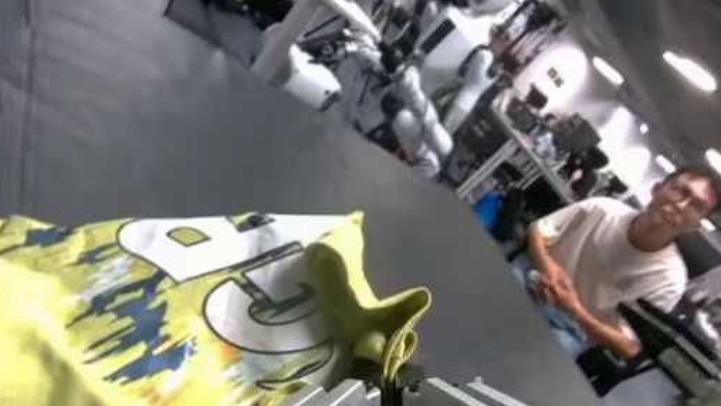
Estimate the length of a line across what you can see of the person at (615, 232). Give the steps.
Actual span ≈ 44.2 cm
Edges: (576, 203), (686, 285)
Span in pixels = √((686 − 576)² + (285 − 203)²) = 137 px
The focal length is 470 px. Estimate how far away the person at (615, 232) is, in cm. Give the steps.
Depth = focal length × actual span / span in pixels = 470 × 44.2 / 137 = 151.6 cm
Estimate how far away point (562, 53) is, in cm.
553.4
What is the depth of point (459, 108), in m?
1.902
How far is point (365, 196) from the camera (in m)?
0.519
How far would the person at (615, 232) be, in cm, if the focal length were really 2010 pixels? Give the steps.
Depth = focal length × actual span / span in pixels = 2010 × 44.2 / 137 = 648.5 cm
